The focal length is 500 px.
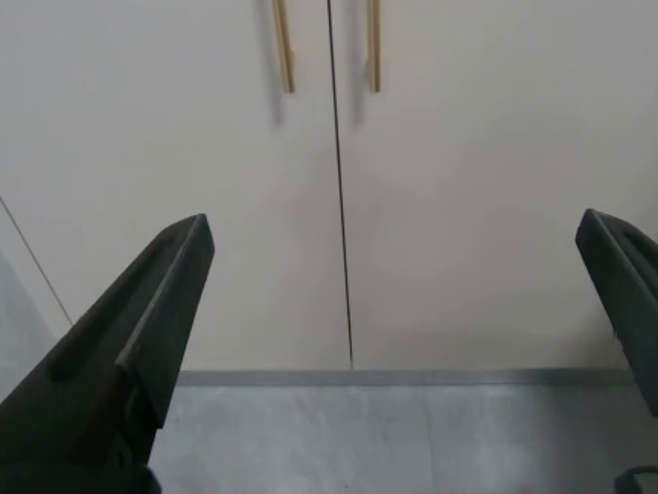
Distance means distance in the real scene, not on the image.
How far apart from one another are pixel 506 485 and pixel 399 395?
21.4cm

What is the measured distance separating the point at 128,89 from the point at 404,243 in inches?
13.50

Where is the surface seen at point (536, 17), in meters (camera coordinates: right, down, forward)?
(0.189, -0.209, 0.440)

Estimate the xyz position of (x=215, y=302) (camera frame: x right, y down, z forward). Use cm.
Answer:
(-15.3, 7.5, 68.1)

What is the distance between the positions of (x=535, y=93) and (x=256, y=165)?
0.979 ft

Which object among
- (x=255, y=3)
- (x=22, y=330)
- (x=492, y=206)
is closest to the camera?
(x=255, y=3)

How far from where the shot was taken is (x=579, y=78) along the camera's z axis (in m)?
0.473

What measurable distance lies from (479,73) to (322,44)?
0.153 metres

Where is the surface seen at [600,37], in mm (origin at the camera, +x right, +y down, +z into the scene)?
(254, -196, 448)

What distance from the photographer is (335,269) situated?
63.8 centimetres

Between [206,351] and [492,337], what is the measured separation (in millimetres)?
421

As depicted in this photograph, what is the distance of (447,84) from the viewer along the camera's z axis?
48.4 centimetres

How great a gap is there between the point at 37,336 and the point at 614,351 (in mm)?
824

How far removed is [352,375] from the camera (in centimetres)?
83.9

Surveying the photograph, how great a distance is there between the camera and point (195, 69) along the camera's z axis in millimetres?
486

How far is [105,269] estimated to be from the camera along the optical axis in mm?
649

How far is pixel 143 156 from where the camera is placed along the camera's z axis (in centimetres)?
54.8

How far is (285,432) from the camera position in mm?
804

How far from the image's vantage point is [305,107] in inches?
19.88

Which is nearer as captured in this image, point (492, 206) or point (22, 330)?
point (492, 206)

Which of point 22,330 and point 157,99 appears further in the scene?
point 22,330

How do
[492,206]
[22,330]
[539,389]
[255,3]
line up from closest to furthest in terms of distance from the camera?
[255,3] → [492,206] → [22,330] → [539,389]

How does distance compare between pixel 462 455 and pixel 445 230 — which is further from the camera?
pixel 462 455
